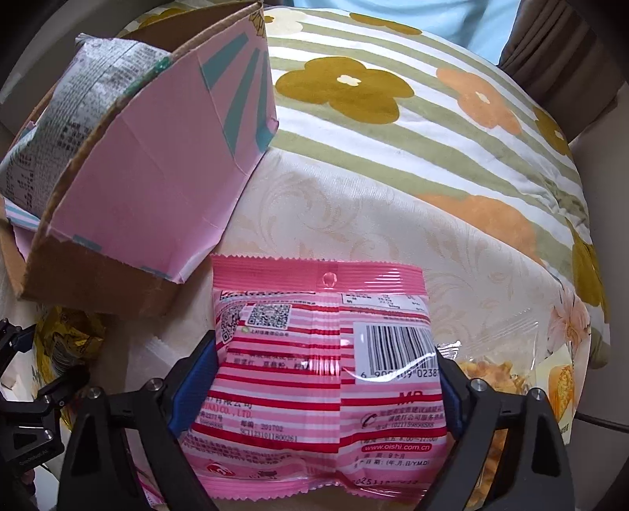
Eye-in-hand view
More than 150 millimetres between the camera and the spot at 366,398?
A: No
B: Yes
A

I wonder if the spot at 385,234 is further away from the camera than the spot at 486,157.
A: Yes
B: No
B

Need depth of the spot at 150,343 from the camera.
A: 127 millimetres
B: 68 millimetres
A

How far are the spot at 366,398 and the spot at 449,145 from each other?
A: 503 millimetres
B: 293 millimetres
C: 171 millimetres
A

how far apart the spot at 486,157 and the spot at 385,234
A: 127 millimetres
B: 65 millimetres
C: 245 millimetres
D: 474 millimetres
D

